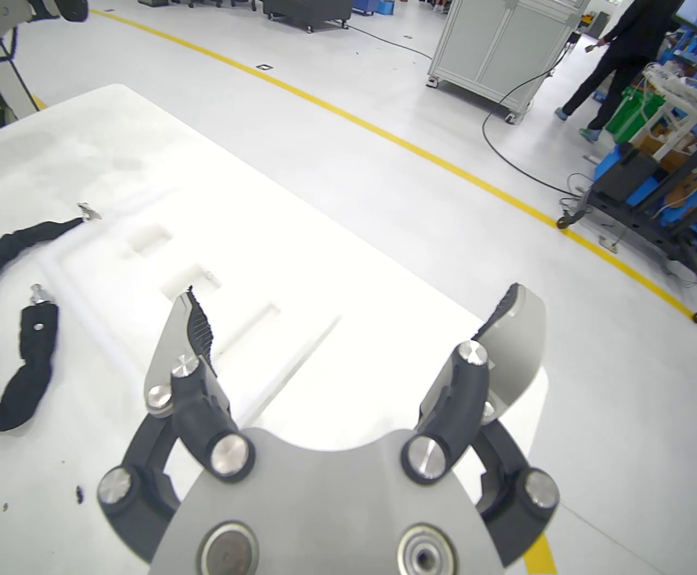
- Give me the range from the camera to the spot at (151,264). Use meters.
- About 0.296 m
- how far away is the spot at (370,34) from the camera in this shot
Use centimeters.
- About 314.8 cm
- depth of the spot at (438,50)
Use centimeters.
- About 222.4 cm
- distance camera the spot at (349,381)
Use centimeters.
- About 28.7 cm
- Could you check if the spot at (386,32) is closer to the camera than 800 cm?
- Yes
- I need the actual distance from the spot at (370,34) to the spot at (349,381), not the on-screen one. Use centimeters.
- About 439.8 cm
